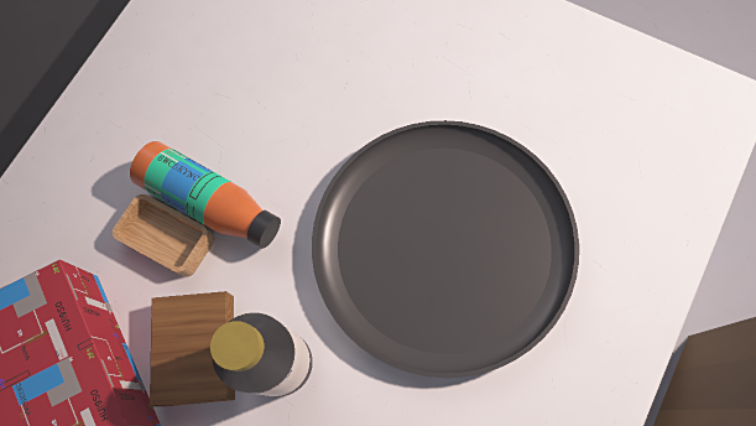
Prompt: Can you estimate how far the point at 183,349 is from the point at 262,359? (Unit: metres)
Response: 0.126 m

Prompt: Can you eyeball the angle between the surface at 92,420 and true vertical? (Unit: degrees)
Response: 90°

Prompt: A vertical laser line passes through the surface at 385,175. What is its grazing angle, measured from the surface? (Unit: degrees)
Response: 90°

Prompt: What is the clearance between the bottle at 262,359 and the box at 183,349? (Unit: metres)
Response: 0.010 m

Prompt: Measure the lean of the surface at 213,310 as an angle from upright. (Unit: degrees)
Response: 90°

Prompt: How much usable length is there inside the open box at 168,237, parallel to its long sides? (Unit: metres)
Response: 0.066 m

